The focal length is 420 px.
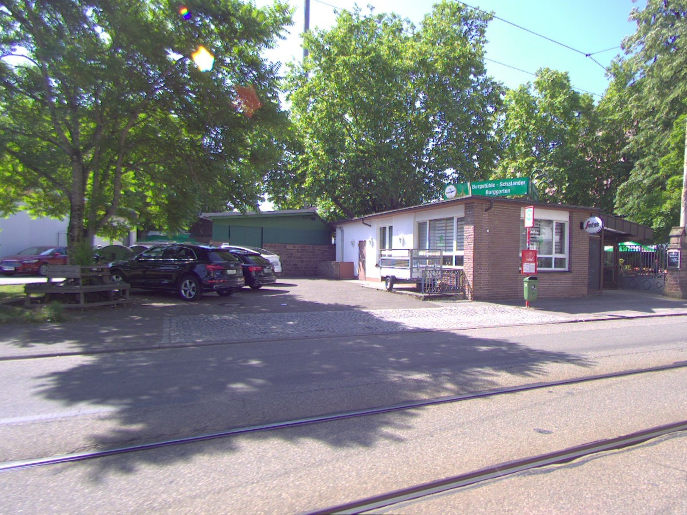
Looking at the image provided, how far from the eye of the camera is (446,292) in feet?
47.0

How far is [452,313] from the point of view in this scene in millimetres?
11022

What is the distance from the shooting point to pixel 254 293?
13.7 meters

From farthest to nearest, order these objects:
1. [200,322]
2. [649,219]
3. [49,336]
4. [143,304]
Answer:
[649,219], [143,304], [200,322], [49,336]

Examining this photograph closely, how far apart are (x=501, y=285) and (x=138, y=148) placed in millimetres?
14316

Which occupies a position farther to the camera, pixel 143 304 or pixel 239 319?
pixel 143 304

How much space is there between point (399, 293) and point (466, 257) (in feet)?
8.62

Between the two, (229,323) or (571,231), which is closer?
(229,323)

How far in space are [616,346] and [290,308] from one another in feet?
23.4

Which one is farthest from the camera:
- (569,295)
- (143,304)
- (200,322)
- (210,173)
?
(569,295)

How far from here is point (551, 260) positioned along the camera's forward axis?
16111 mm

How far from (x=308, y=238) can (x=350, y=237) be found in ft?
13.2

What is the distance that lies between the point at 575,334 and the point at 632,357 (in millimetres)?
1866

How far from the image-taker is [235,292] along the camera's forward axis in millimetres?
14074

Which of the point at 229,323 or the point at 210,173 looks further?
the point at 210,173

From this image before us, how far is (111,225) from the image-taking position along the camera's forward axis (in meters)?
15.9

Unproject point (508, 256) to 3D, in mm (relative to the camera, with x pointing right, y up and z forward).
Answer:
(5905, 27, 14888)

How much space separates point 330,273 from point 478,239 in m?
10.5

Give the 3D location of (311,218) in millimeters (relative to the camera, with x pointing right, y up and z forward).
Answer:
(-2000, 2343, 26689)

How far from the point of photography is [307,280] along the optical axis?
19.3 metres

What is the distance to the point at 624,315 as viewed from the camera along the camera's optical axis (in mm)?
11432

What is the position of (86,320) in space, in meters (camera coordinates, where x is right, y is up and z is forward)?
(-5.09, -1.20, 8.61)

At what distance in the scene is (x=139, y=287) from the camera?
1460 centimetres
